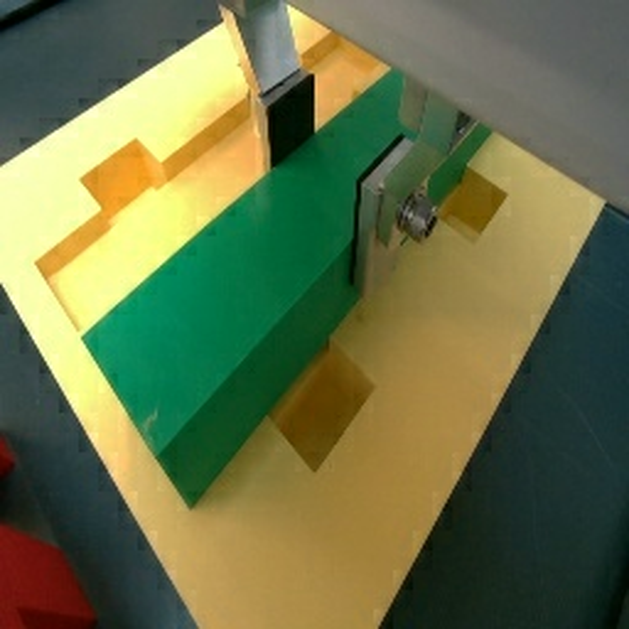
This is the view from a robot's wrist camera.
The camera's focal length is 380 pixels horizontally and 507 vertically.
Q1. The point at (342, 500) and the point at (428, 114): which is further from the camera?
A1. the point at (342, 500)

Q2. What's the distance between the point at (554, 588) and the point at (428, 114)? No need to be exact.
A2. 0.16 metres

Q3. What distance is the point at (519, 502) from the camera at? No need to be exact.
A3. 0.17 metres

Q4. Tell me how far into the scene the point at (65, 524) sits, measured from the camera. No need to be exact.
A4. 0.17 metres

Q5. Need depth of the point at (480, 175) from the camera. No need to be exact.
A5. 0.19 metres

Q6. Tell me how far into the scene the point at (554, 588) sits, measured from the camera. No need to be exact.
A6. 0.16 metres

